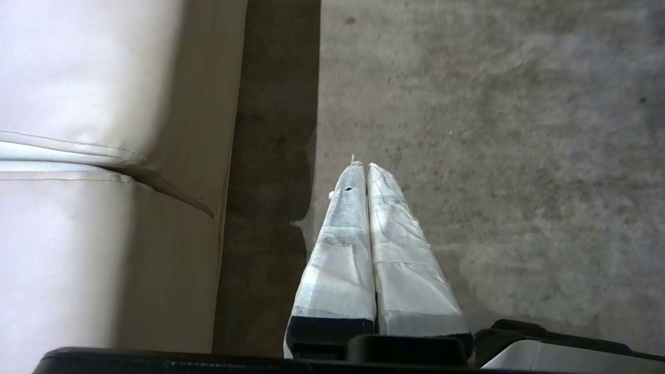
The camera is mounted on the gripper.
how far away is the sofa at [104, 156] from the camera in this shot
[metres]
0.235 metres
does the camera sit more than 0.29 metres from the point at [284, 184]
yes
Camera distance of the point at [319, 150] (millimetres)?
672 millimetres
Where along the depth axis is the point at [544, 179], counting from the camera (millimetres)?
679 millimetres
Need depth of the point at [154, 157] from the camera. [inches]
10.3 inches
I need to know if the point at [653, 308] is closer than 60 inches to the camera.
yes
